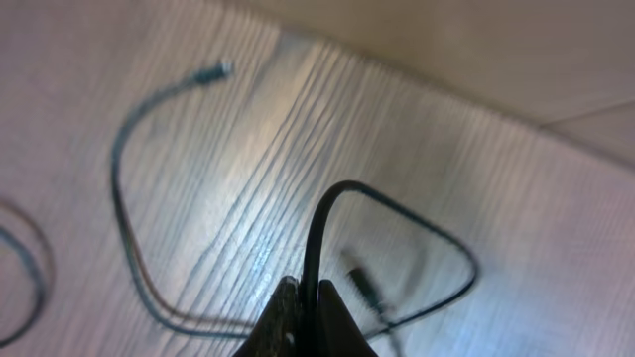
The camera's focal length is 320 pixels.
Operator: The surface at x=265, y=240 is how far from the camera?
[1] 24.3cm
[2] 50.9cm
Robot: 1
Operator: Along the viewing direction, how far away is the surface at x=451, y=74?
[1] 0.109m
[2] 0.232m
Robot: 2
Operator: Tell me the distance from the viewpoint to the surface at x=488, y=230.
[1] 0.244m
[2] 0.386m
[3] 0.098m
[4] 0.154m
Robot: 1
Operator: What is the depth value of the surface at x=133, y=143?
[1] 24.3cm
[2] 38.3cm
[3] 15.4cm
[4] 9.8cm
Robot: 1
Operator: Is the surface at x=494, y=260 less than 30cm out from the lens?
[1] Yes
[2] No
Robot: 1
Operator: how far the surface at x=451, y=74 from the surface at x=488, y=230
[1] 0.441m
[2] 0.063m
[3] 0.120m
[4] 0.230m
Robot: 3
